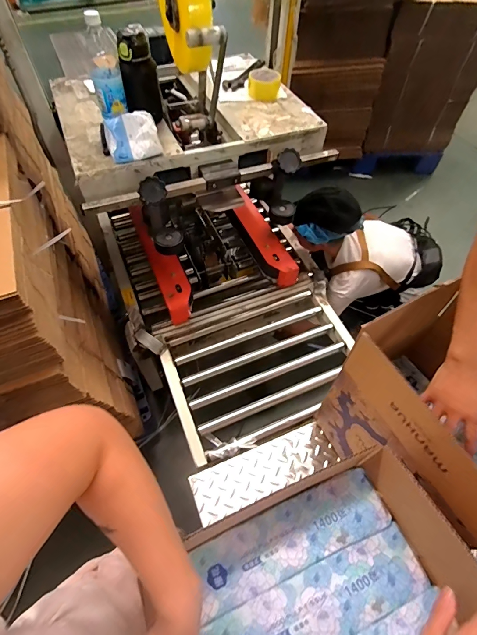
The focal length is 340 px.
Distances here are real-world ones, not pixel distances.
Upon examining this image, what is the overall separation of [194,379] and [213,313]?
0.824ft

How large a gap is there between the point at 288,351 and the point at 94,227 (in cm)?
91.9

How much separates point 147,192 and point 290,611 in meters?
0.82

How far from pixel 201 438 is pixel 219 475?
0.394 feet

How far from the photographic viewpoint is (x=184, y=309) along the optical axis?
3.580 ft

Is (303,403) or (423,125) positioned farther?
(423,125)

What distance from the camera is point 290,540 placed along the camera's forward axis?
509mm

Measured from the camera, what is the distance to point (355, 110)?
2163 millimetres

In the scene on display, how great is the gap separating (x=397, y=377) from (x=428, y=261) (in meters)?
1.10

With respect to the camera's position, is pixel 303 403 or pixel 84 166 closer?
pixel 84 166

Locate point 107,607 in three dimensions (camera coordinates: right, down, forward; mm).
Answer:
(-173, 383, 447)

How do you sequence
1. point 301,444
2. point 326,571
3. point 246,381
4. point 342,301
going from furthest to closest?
point 342,301, point 246,381, point 301,444, point 326,571

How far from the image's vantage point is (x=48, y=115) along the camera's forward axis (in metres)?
1.03

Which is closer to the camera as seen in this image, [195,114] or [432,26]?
[195,114]

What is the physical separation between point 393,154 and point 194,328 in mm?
2216

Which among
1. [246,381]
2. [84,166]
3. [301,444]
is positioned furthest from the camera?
[246,381]

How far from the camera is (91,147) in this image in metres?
0.86

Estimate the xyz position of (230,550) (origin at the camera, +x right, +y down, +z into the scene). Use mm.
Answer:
(-12, 351, 509)

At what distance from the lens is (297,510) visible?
1.734 ft

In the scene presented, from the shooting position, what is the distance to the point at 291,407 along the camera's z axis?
1002mm

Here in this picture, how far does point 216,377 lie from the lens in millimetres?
1048

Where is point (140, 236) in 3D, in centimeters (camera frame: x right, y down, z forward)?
(-40.1, -33.1, 137.9)

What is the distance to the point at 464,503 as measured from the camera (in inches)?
19.56
